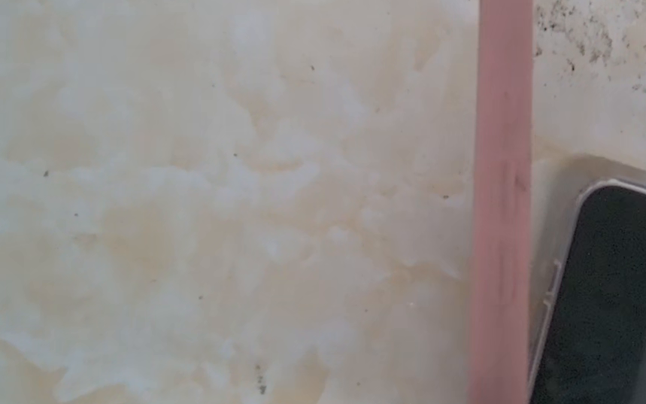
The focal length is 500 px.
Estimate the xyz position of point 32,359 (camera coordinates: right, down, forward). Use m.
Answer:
(-0.085, 0.046, 0.193)

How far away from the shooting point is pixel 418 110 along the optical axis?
16.7cm

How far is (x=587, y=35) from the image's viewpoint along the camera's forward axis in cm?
15.4

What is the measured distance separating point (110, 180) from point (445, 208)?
0.359 ft

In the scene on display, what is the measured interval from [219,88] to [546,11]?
0.113 meters

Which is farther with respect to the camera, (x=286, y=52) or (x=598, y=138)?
(x=286, y=52)

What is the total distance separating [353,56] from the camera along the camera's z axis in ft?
0.572

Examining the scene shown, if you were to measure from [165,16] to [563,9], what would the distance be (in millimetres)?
135

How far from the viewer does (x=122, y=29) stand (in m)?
0.196

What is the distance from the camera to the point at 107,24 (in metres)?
0.198

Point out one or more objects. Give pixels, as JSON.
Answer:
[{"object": "seventh phone", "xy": [501, 195]}]

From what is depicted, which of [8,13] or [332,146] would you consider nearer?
[332,146]

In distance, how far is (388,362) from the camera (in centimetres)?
16.2

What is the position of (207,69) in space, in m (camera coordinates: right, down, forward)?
(-0.035, -0.041, 0.187)

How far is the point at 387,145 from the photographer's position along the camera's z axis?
6.63 inches

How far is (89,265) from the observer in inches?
7.53

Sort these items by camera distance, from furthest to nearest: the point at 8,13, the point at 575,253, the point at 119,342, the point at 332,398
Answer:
the point at 8,13
the point at 119,342
the point at 332,398
the point at 575,253

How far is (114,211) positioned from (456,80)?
11.8cm
